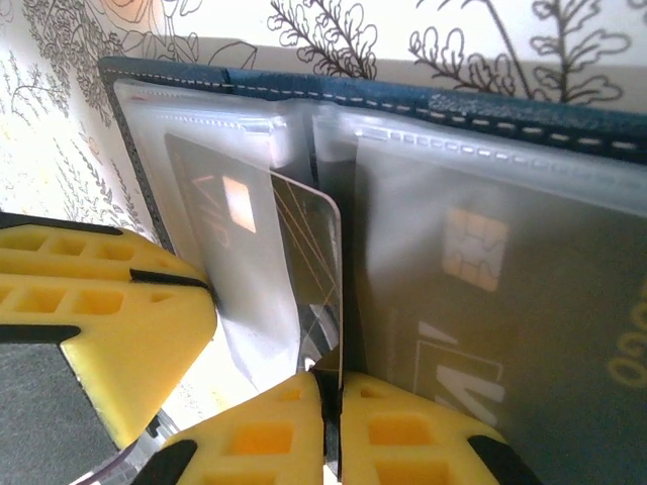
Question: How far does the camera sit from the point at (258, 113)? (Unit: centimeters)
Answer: 6.8cm

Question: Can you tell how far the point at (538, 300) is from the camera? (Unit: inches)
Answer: 2.1in

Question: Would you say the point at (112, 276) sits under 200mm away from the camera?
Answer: yep

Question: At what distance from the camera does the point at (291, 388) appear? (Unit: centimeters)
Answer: 8.1cm

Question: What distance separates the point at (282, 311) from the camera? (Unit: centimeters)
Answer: 9.6cm

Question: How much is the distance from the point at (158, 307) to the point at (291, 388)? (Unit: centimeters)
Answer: 4.3cm

